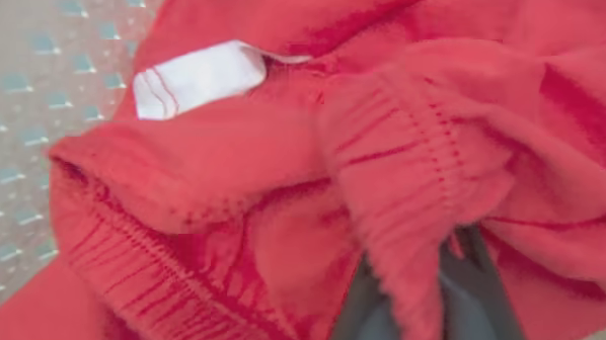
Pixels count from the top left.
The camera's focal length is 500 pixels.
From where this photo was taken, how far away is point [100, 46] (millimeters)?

177 millimeters, roughly.

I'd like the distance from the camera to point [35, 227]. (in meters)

Around 0.191 meters.

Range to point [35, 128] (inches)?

The depth is 6.9 inches.

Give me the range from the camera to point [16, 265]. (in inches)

Its depth is about 7.5 inches.

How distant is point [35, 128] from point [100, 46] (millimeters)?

Close to 32 millimeters.

